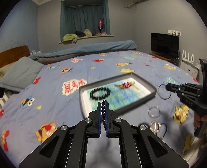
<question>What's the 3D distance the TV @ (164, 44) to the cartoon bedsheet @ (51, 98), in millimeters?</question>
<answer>1874mm</answer>
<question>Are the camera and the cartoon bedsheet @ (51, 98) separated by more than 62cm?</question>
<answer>no</answer>
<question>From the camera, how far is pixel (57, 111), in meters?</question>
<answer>0.272m</answer>
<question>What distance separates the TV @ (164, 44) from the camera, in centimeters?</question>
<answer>107.6cm</answer>
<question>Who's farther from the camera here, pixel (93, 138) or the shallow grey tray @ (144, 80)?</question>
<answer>the shallow grey tray @ (144, 80)</answer>
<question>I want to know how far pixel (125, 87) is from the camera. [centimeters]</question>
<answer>36.8cm</answer>
